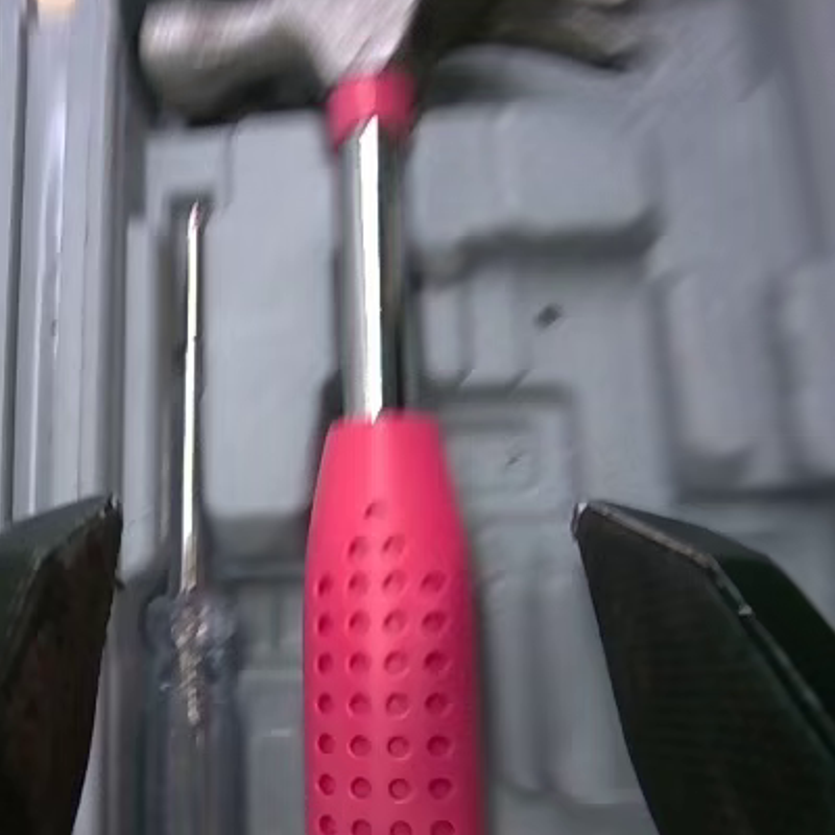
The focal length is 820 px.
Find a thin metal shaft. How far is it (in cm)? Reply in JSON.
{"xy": [372, 318], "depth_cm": 12.0}
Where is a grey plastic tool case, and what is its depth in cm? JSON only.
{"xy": [683, 307], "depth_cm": 11.9}
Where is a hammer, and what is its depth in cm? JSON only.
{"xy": [391, 616], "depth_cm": 10.7}
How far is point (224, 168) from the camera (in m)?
0.131
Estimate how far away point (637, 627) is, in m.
0.092
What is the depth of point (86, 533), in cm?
9.4
